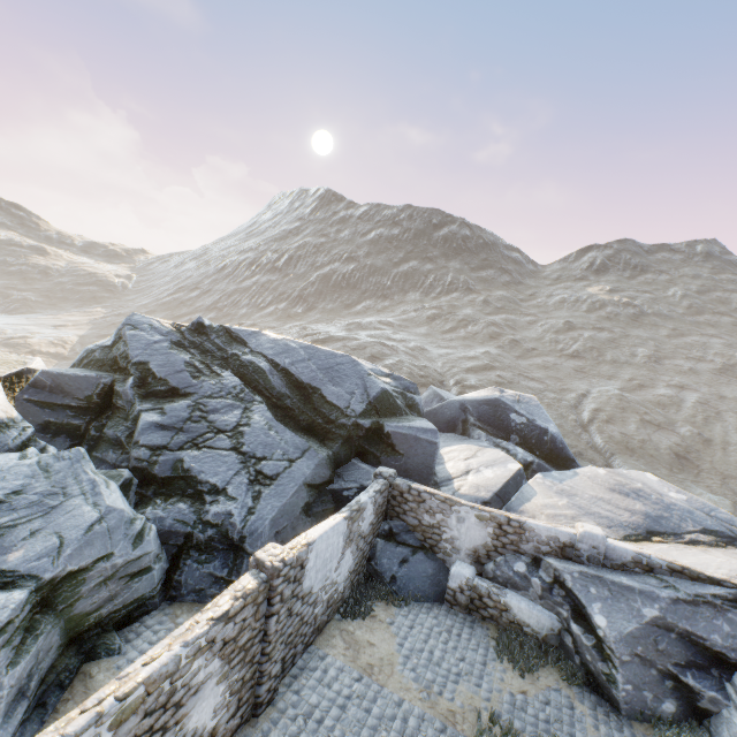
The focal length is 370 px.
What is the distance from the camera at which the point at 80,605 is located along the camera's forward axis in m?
7.80

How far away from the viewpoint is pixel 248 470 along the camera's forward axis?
11.8 metres

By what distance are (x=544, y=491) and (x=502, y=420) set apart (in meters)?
5.82

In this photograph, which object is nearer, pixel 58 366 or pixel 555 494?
pixel 555 494

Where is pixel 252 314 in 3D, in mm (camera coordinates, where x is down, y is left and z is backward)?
(-11316, 24458, -77875)

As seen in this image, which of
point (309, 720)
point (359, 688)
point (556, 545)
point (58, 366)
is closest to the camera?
point (309, 720)

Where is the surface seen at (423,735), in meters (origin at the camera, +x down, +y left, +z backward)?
(7.52, -1.12, -7.55)

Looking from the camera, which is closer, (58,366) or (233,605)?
(233,605)

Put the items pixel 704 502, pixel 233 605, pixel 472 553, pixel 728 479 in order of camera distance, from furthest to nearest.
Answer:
pixel 728 479 > pixel 704 502 > pixel 472 553 > pixel 233 605

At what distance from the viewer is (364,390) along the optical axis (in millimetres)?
16516

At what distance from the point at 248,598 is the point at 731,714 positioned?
1087 cm

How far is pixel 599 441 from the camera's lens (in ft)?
108

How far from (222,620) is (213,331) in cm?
1332

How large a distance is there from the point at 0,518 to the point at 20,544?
91cm

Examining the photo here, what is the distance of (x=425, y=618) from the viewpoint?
10.7 metres

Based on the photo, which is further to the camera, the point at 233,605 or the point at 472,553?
the point at 472,553

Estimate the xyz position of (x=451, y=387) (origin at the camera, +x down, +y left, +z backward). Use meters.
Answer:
(2.01, -8.84, -39.03)

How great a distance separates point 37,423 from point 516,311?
72.8 metres

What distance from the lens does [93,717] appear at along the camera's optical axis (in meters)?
4.42

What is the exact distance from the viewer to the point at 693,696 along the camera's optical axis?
28.2 feet

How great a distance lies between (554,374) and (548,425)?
3102 centimetres

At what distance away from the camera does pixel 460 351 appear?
51.7 meters

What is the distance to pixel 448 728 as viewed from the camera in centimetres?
776
